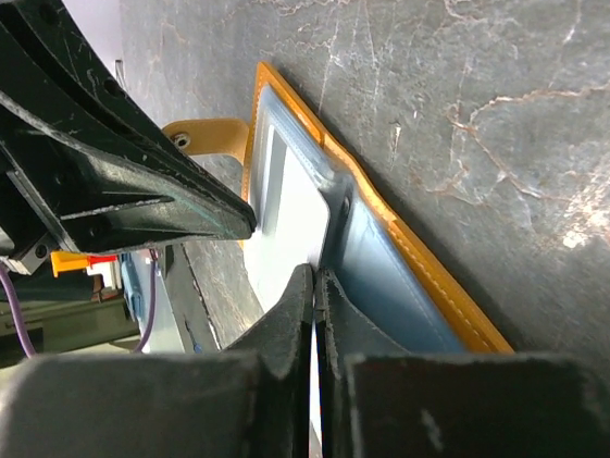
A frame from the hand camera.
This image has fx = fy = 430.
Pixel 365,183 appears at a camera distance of 0.124 m.
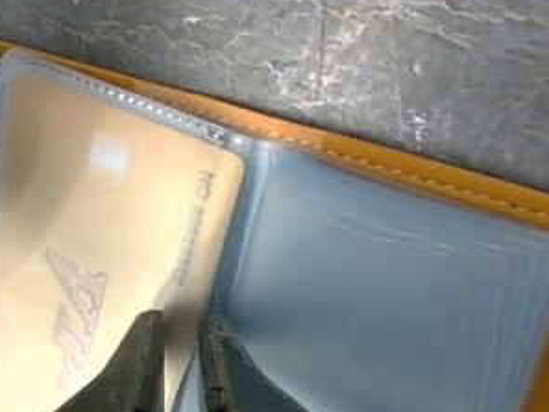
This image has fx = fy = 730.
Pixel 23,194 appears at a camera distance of 0.157 m.
